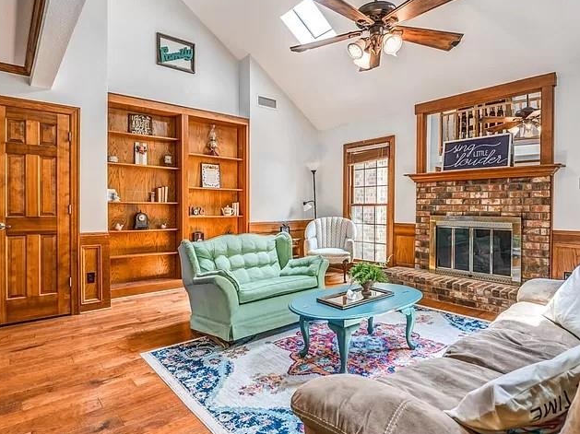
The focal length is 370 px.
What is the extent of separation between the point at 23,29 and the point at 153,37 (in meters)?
2.21

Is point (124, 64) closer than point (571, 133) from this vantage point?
No

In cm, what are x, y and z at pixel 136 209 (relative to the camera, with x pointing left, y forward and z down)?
(211, 522, -10)

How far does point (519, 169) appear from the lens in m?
4.22

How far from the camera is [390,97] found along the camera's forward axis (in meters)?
5.45

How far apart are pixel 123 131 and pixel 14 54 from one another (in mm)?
1585

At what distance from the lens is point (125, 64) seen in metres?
4.89

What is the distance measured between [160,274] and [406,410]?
198 inches

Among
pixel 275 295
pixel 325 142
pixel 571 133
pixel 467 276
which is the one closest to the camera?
pixel 275 295

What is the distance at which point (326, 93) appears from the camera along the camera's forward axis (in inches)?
233

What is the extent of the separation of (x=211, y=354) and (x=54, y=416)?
106cm

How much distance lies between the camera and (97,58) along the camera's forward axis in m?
4.20

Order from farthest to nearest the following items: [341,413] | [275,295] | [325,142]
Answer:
[325,142] > [275,295] > [341,413]

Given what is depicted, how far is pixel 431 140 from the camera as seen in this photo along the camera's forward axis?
5.43 m

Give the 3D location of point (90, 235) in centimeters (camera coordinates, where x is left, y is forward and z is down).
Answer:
(220, 422, 20)

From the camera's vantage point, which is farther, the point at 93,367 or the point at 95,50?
the point at 95,50

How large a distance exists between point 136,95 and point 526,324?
16.2ft

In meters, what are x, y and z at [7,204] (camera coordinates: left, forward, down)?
(2.73, 3.73, -0.13)

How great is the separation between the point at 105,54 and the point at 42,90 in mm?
787

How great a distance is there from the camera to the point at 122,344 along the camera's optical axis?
3213mm

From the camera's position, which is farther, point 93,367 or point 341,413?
point 93,367

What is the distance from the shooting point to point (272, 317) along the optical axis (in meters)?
3.29

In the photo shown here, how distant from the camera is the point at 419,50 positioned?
4508 mm
